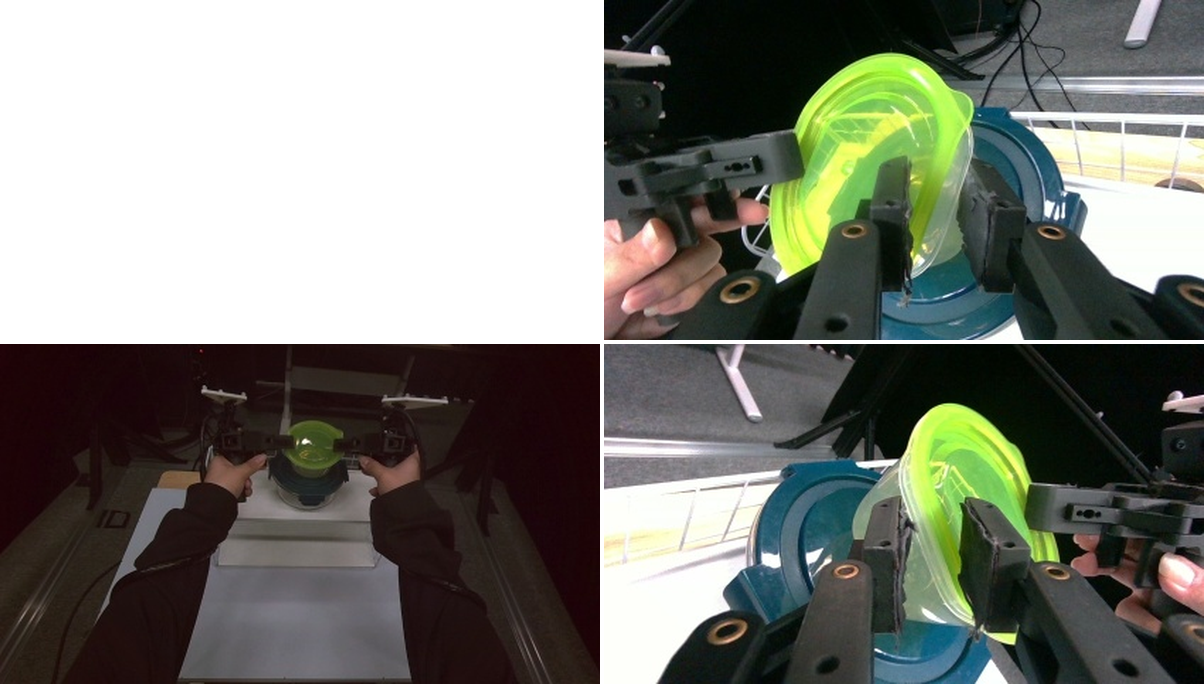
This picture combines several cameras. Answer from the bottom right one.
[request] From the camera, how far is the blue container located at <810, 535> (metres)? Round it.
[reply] About 0.15 metres from the camera.
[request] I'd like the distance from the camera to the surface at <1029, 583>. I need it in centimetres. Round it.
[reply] Around 7 centimetres.
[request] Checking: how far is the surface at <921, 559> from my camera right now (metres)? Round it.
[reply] 0.11 metres from the camera.
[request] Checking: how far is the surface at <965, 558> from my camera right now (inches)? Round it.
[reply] Roughly 4 inches from the viewpoint.
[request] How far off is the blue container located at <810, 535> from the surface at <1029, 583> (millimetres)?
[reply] Roughly 111 millimetres.
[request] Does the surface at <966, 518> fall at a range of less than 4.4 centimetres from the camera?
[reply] No
